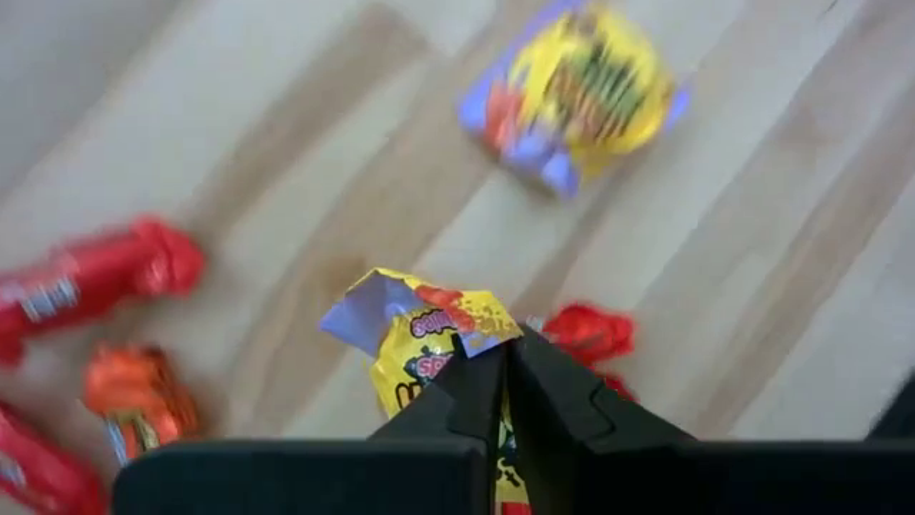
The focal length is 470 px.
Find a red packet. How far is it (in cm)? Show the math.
Pixel: (132, 263)
Edge pixels: (74, 242), (104, 314)
Size in the image = sqrt((104 - 74)^2 + (314 - 242)^2) = 78 px
Actual size: about 3.0 cm
Distance from the camera = focal length * actual size / size in the image = 470 * 3.0 / 78 = 18.1 cm
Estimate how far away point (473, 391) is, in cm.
7.2
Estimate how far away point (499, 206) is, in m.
0.206
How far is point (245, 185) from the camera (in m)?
0.190
